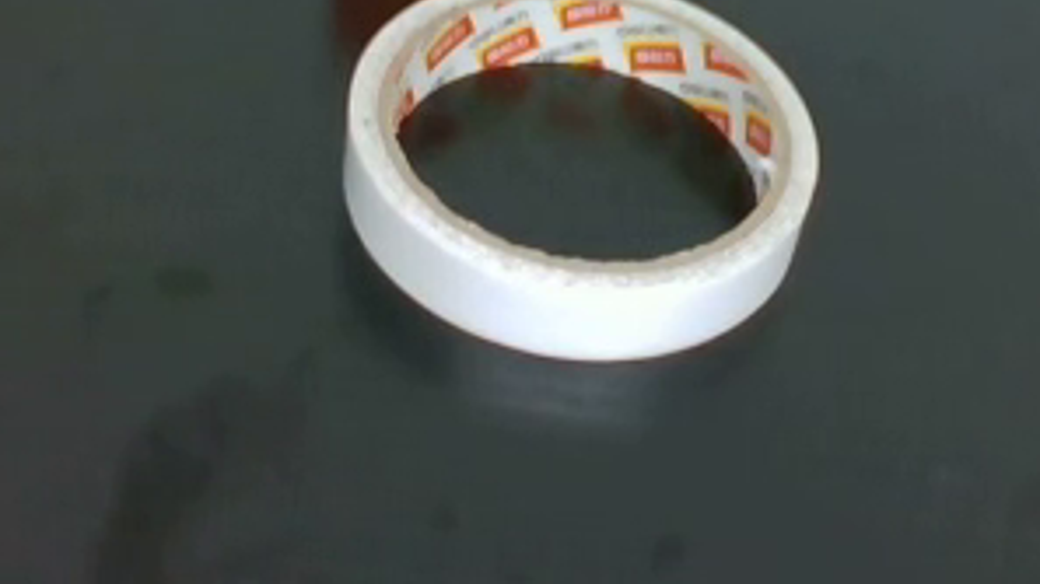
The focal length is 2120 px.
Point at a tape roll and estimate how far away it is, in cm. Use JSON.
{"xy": [512, 295], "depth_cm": 38.0}
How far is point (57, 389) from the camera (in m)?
0.36
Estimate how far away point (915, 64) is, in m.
0.47
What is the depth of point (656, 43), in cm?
44.5
